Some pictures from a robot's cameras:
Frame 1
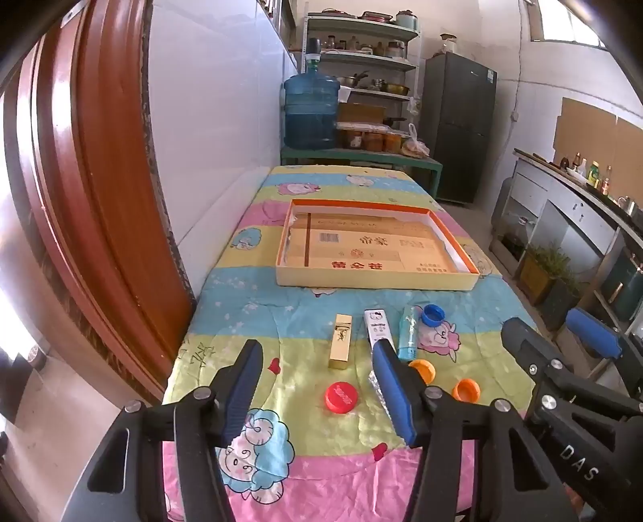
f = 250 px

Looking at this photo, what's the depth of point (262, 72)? 0.514 m
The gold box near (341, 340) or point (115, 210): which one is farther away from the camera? The gold box near (341, 340)
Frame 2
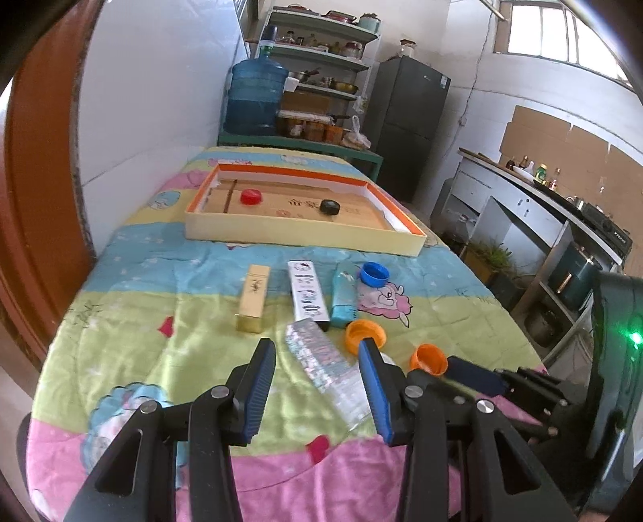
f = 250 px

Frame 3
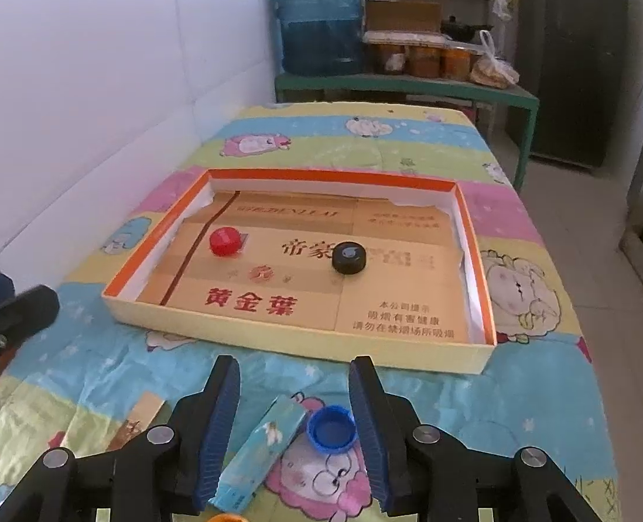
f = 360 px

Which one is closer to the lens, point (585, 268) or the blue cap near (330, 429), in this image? The blue cap near (330, 429)
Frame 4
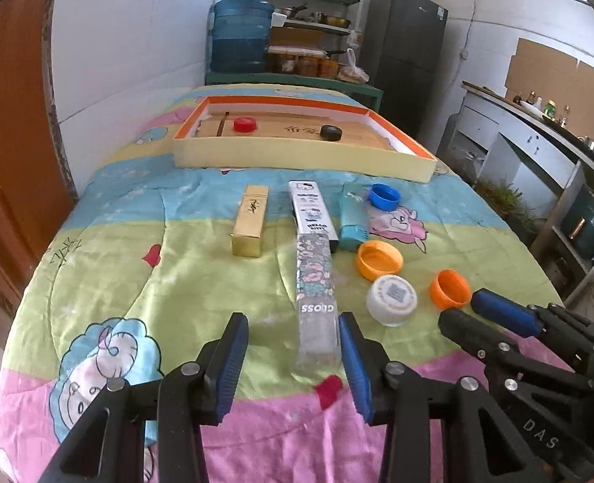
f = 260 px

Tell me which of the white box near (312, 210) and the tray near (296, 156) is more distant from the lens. The tray
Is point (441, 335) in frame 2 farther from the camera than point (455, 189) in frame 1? No
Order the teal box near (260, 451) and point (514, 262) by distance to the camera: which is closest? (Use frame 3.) The teal box near (260, 451)
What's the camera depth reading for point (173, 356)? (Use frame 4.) 0.105 m
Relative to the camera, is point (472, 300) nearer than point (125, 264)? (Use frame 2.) No
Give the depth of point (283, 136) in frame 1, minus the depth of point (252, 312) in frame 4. 0.917 m
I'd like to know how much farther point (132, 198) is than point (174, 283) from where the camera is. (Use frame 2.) 0.077 m
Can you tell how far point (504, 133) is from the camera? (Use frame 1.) 1.482 m
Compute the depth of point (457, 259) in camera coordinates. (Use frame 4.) 0.189 m
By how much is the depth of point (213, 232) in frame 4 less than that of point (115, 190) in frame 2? 0.043 m
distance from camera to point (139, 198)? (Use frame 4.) 0.193 m
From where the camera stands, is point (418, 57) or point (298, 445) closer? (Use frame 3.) Point (298, 445)
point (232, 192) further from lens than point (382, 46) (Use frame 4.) No
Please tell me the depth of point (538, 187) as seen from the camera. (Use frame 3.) 1.549 m
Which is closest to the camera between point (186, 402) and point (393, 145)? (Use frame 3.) Point (186, 402)
